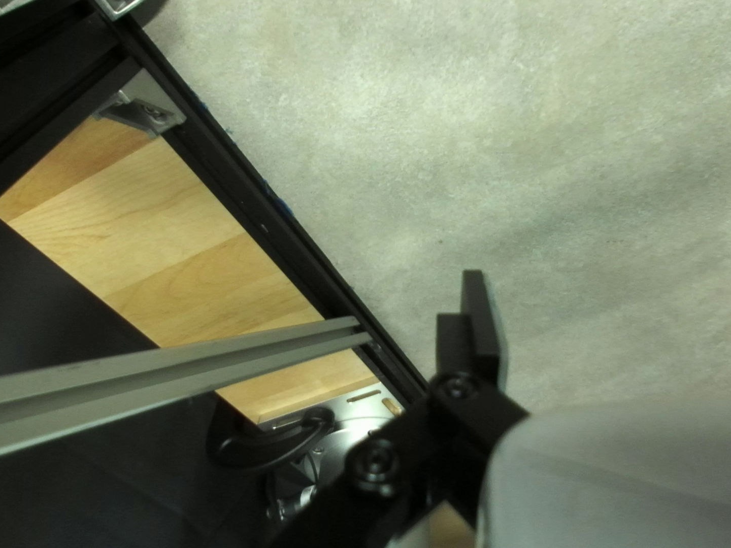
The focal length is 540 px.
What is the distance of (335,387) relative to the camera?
0.44 m

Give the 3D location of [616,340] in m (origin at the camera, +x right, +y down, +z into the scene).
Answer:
(0.185, 0.049, 0.386)

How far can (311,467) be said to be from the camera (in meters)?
0.49

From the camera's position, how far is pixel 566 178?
30.1 centimetres

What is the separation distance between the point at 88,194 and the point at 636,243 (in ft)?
1.08

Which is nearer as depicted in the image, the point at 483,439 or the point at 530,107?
the point at 483,439

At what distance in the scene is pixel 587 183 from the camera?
302 millimetres

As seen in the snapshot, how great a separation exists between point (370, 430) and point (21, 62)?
14.16 inches

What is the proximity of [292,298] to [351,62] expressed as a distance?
0.554 ft

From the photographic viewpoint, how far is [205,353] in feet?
0.74

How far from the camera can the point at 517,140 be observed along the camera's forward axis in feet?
0.94

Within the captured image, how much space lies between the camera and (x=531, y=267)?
34.5cm

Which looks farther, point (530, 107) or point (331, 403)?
point (331, 403)

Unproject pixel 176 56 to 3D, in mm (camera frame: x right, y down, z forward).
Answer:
(-91, -105, 271)

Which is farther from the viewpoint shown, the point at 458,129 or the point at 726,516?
the point at 458,129

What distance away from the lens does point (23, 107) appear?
0.19 metres

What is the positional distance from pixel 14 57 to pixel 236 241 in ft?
0.54

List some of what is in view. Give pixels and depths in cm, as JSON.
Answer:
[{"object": "metal bar", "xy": [146, 381], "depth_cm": 19.5}]
